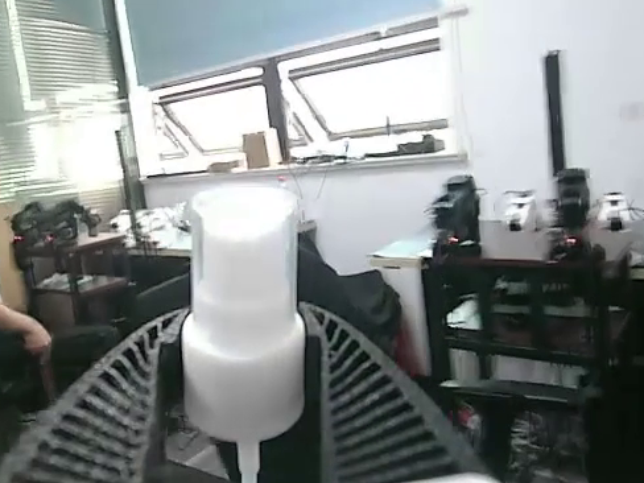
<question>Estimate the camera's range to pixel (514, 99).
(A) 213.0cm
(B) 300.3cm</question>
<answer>A</answer>
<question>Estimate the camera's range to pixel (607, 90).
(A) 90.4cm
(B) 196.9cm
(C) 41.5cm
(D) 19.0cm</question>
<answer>B</answer>
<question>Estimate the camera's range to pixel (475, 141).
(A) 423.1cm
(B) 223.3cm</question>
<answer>B</answer>
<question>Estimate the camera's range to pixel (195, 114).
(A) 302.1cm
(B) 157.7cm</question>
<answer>A</answer>
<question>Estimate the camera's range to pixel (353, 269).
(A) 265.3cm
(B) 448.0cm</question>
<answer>A</answer>
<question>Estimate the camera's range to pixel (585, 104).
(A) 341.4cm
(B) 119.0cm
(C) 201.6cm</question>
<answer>C</answer>
